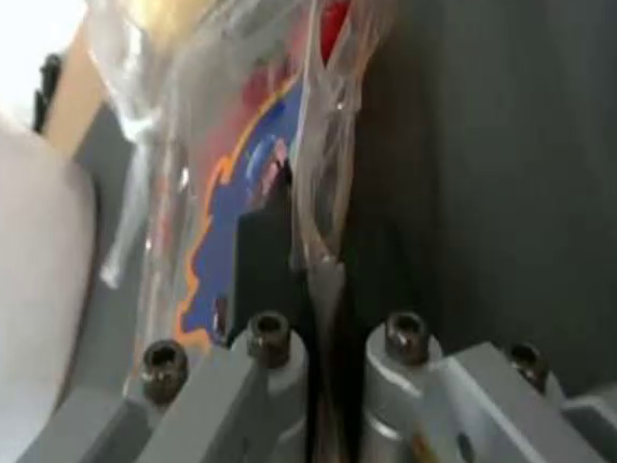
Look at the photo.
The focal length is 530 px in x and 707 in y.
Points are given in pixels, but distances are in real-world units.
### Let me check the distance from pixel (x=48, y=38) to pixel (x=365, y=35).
It comes to 0.740 m.

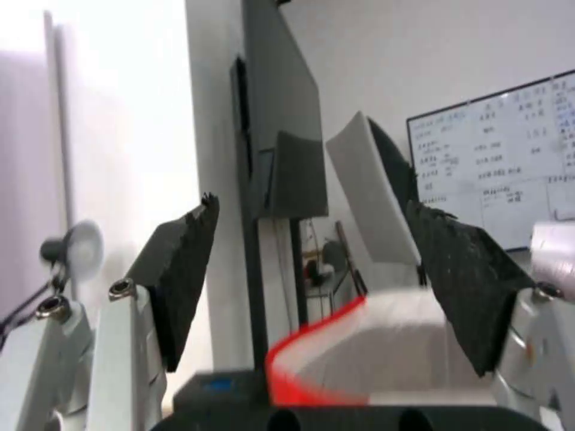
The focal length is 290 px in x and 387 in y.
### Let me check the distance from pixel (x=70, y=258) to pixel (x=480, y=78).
It comes to 3.143 m.

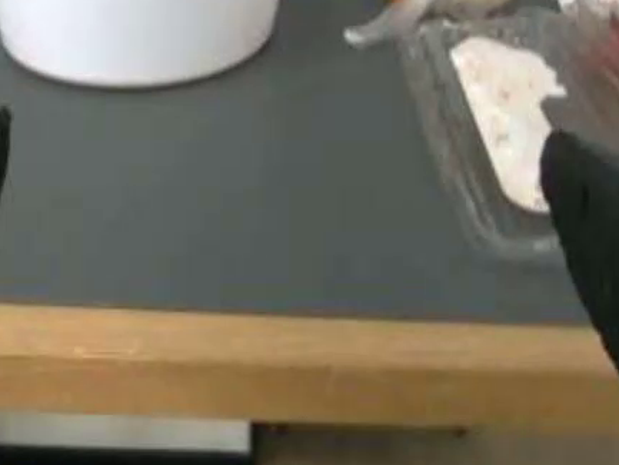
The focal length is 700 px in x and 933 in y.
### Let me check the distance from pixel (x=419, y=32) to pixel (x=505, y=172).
It comes to 0.135 m.

